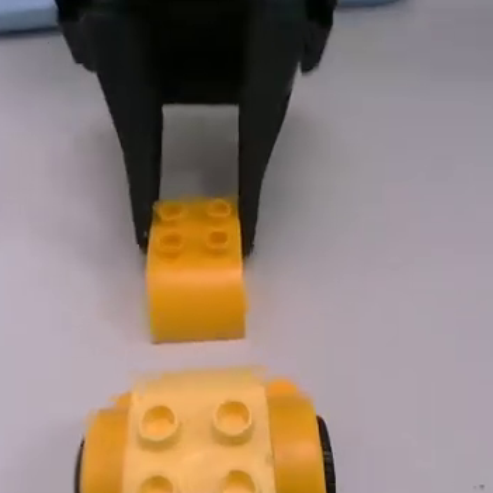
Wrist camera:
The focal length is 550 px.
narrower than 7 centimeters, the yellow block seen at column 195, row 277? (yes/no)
Yes

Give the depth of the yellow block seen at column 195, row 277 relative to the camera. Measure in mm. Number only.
178

